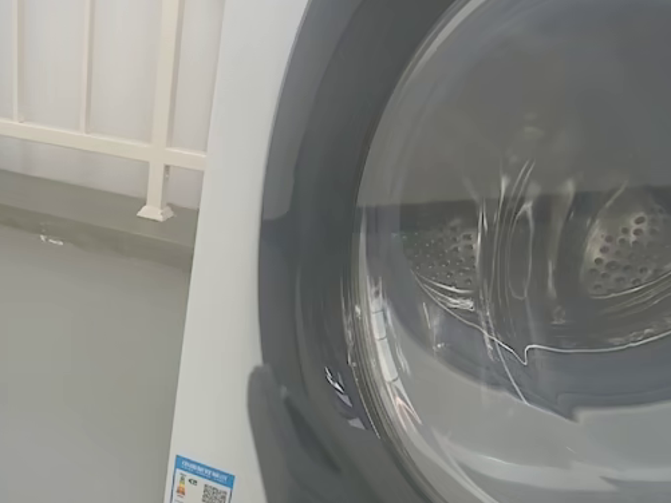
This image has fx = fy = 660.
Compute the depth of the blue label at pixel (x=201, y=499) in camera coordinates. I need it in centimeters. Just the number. 66.9
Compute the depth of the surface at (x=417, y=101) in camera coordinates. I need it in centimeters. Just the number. 53.2
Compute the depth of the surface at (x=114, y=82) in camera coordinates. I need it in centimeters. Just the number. 151.1
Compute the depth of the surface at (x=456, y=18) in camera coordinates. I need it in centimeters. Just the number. 49.9
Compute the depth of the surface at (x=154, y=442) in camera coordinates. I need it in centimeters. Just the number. 87.9
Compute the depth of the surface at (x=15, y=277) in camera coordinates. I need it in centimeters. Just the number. 127.8
